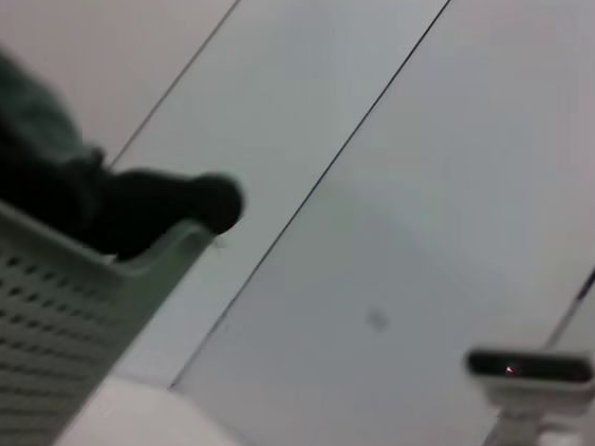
<question>Locate the box with one point. (Use unknown if it's out of view.)</question>
<answer>column 21, row 327</answer>
<question>What is the distance between the camera and the point at column 502, row 168? Measure in cm. No need to be exact. Digits only.</question>
<answer>93</answer>
